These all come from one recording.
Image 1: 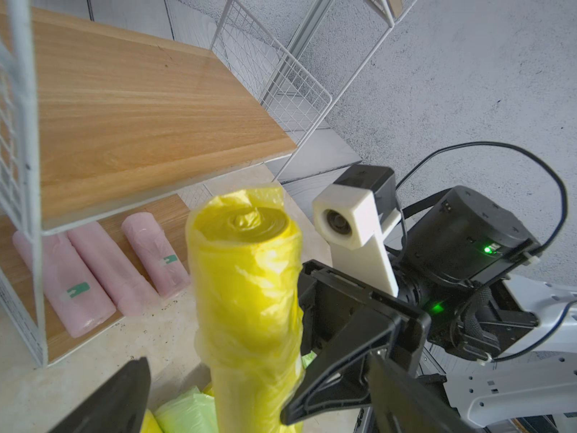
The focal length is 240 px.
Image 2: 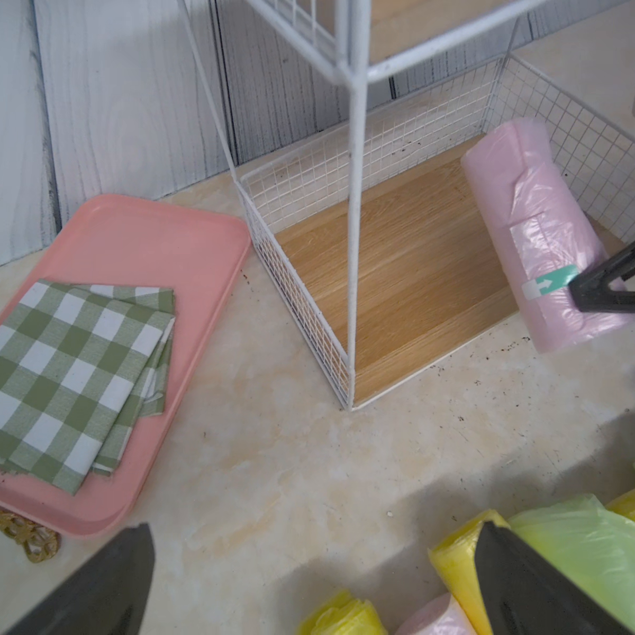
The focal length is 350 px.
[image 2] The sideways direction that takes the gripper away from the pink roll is left.
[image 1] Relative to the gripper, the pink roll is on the left.
